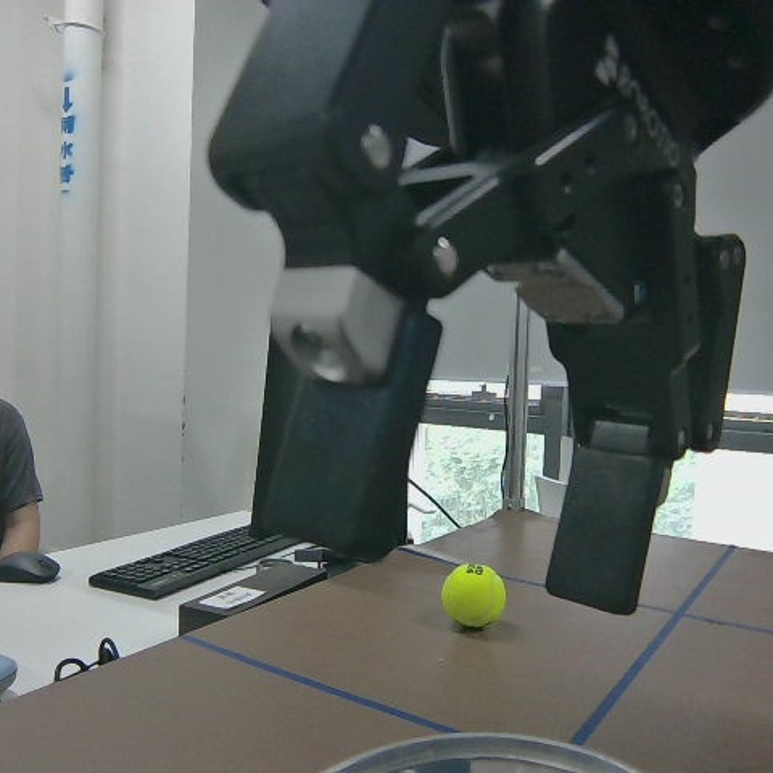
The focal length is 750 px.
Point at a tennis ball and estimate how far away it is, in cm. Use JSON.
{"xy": [472, 595], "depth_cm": 78.4}
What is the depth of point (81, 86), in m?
2.315
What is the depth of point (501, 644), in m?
0.758
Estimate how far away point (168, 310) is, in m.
2.339
